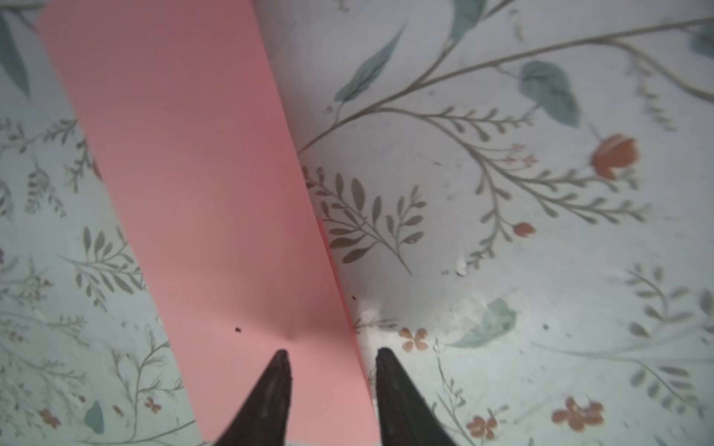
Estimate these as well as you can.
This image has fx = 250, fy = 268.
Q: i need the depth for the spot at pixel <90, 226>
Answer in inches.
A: 5.0
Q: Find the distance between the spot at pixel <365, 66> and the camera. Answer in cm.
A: 8.3
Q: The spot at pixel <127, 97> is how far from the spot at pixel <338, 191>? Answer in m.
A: 0.094
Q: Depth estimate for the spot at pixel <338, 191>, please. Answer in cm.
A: 9.6
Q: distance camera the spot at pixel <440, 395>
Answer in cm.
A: 11.0
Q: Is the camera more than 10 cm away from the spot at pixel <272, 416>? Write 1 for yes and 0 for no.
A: 0
